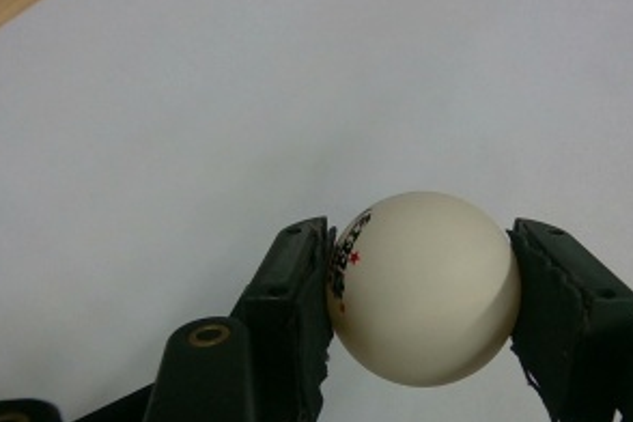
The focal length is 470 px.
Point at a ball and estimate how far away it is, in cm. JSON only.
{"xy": [423, 276], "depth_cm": 7.8}
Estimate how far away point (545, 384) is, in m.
0.074
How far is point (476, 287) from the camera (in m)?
0.079
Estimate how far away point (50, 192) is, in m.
0.221
